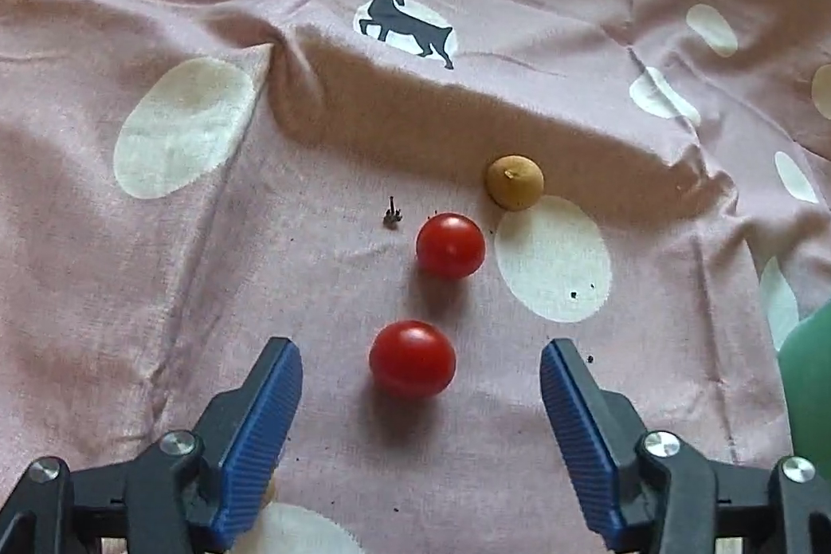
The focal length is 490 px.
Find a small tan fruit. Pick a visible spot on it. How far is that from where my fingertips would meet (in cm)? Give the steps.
Where the fingertips would meet: pixel (427, 352), depth ~ 13.1 cm
Small tan fruit: pixel (514, 182), depth ~ 22.5 cm
Forward = object depth - fingertip depth = 22.5 - 13.1 = 9.4 cm
Right of the fingertips ~ 4.0 cm
Down from the fingertips ~ -5.5 cm
Total distance = sqrt(forward**2 + right**2 + down**2) = sqrt(9.4**2 + 4.0**2 + (-5.5)**2) = 11.6 cm
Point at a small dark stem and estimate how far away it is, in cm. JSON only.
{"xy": [393, 211], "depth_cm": 21.1}
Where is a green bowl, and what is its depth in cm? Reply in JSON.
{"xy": [825, 341], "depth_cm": 18.2}
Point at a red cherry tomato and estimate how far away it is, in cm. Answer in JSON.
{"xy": [411, 359], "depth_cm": 15.9}
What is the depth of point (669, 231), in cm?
25.7
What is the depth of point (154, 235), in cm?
14.7
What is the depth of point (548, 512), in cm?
16.2
